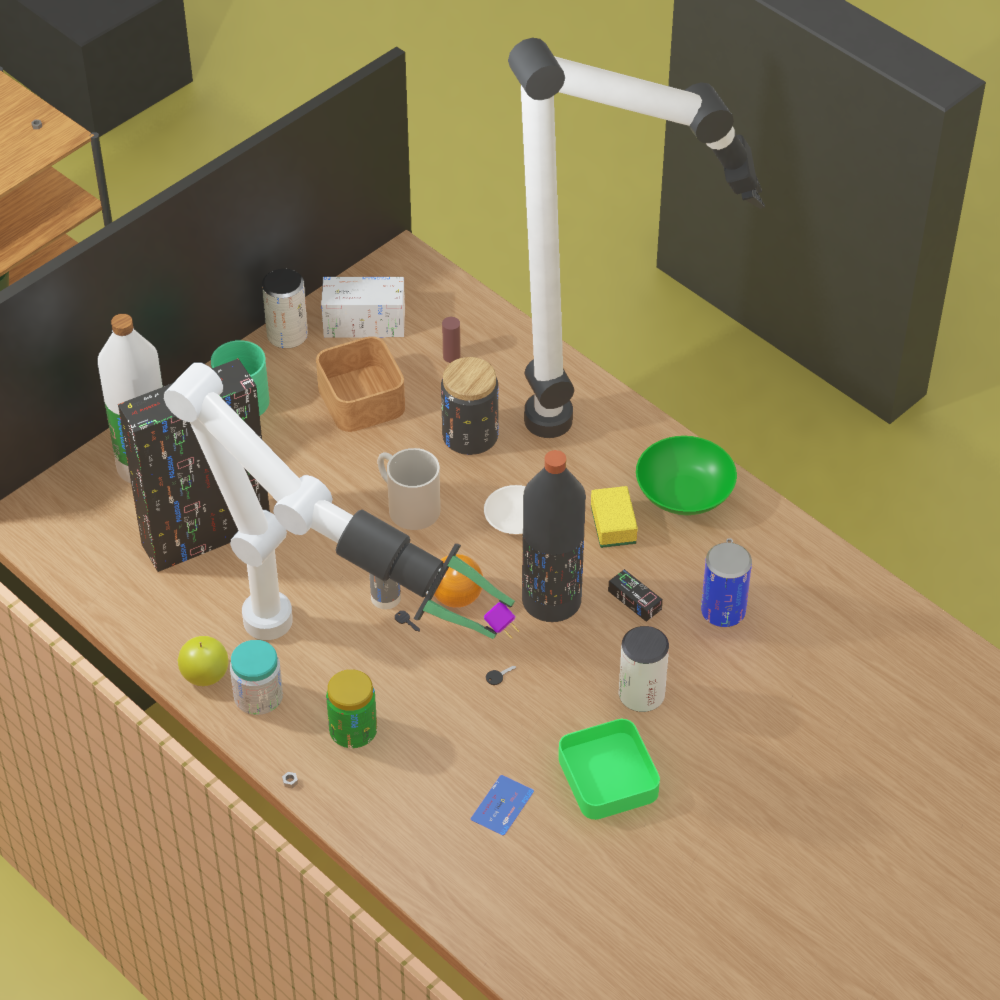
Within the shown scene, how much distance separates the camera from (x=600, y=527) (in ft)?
12.182

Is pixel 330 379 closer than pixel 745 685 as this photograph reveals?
No

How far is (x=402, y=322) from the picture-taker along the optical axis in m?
3.996

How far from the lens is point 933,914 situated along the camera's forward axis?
10.898ft

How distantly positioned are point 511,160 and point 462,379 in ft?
5.592

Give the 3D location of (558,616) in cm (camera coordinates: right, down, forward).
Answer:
(8.5, 17.0, 363.4)

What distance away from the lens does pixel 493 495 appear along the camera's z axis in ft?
12.391

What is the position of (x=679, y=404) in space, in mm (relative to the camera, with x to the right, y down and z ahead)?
(354, -188, 4914)

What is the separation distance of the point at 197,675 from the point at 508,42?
2517 millimetres

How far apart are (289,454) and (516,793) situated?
719 mm

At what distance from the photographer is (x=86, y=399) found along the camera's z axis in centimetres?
381.2

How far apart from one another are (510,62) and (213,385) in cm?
59.1

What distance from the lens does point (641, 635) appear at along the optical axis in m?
3.473

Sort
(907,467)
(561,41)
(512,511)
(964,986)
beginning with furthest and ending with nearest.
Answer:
1. (561,41)
2. (907,467)
3. (512,511)
4. (964,986)

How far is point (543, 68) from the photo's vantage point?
10.875ft

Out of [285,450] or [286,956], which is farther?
[285,450]

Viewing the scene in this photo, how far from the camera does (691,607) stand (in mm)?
3661
